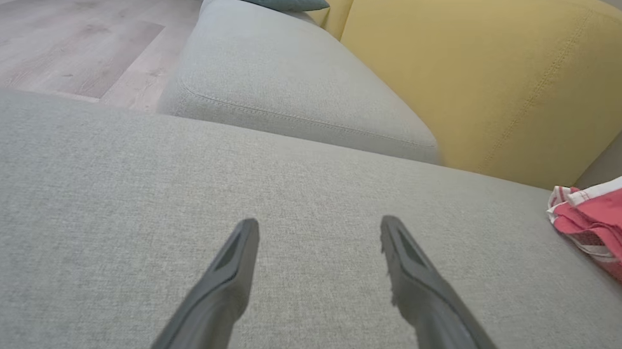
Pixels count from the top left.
The actual distance between pixel [36, 285] and pixel [25, 283] is close to 0.5 cm.
The photo places pixel [36, 285] at a depth of 14.3 cm.
The Euclidean distance from pixel [585, 117] to pixel [23, 39] measures 189.7 cm.
Pixel [213, 65] has a depth from the camera of 58.1 cm.
The segment joining pixel [305, 115] and pixel [327, 325] has a length of 43.3 cm.
Along the camera's viewing axis, pixel [327, 325] is 16.7 cm out.
The camera is separated from pixel [585, 117] by 58.4 cm.
In this image, pixel [23, 39] is behind pixel [305, 115] by roughly 72.1 cm.
